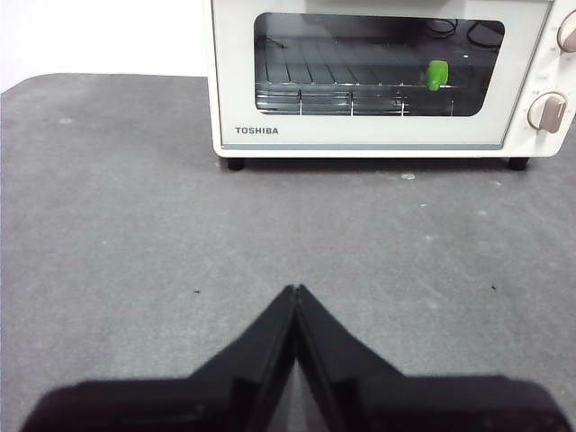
Going by the picture from the wrist, should the gripper shift up or shift down to point at the cream-white oven seen at (507, 65)?
[A] down
[B] up
=> [B] up
Relative to the TCP, is the cream-white oven seen at (507, 65) off to the right?
[A] Yes
[B] No
=> [A] Yes
The cream-white oven seen at (507, 65) — how far ahead of the fingertips along the approach axis?
[A] 4 cm
[B] 16 cm
[C] 30 cm
[D] 8 cm
=> [C] 30 cm
